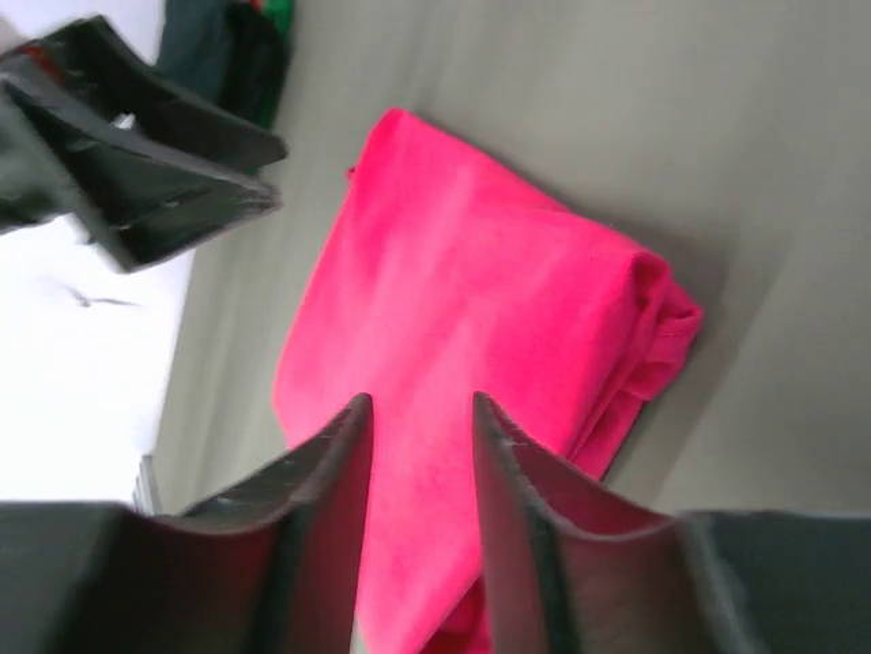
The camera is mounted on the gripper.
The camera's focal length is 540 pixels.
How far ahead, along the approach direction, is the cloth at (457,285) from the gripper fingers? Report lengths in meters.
Approx. 0.078 meters.
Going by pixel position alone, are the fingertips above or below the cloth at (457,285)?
Below.
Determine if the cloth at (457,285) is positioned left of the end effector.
No.
